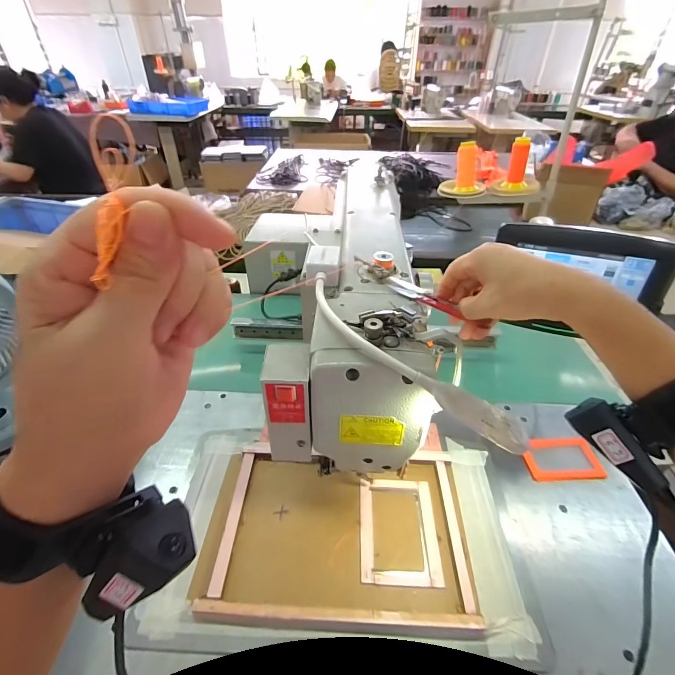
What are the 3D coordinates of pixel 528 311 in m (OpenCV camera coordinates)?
(0.160, -0.022, 0.304)

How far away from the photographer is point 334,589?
1.296 feet

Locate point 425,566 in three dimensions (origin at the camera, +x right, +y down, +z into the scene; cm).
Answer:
(10.1, 26.2, 41.4)

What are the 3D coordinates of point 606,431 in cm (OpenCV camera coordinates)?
(20.2, 7.1, 27.2)

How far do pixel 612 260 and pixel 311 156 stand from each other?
1.794m

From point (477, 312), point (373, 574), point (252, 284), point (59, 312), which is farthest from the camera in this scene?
point (252, 284)

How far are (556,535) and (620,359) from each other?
0.300m

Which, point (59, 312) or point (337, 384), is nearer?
point (59, 312)

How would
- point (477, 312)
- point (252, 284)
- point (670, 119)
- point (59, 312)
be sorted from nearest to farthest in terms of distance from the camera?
point (59, 312) → point (477, 312) → point (252, 284) → point (670, 119)

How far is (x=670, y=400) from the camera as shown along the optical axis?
0.244 m

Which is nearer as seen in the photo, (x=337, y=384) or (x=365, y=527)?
(x=337, y=384)

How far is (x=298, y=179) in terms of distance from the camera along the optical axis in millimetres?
1658

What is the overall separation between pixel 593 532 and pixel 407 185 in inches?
52.93

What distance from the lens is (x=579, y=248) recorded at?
45.0 cm

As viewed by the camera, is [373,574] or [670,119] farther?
[670,119]

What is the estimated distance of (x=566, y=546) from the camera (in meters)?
0.438

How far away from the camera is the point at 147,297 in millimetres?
134

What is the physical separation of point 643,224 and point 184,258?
1653 millimetres

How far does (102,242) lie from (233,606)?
0.399 m

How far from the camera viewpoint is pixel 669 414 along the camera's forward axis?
0.802 ft

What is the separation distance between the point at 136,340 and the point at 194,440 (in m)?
0.463

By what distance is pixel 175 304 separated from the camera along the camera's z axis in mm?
149

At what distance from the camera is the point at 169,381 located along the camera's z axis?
17.4 cm
